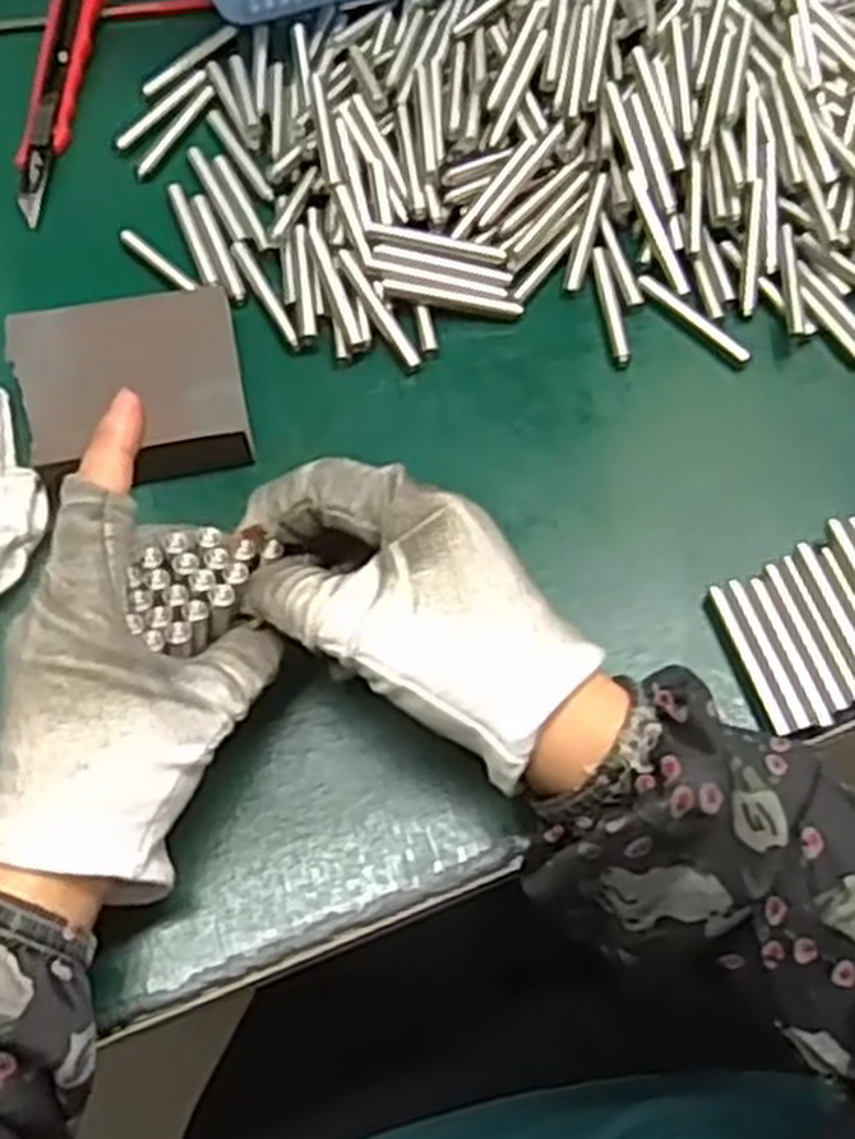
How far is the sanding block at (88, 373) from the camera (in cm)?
40.4
